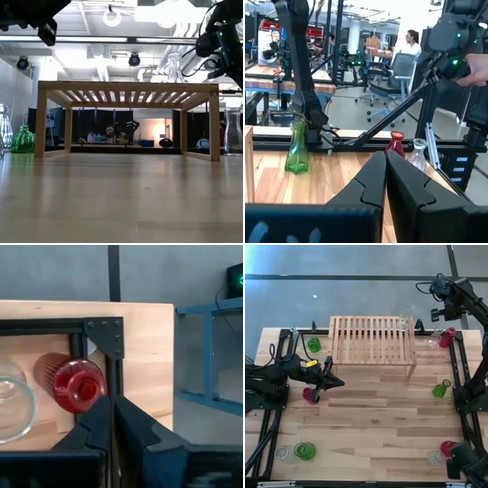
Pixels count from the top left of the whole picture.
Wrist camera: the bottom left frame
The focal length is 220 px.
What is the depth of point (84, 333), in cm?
29.3
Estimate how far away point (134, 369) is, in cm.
35.6
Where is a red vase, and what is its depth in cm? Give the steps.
Pixel: (75, 385)
Endpoints: (52, 396), (89, 360)
Apparent size = sqrt((89 - 52)**2 + (396 - 360)**2) = 52 px
Physical size ~ 4.6 cm
Distance from the camera = focal length * physical size / apparent size = 220 * 4.6 / 52 = 19.5 cm
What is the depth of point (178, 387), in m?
1.440
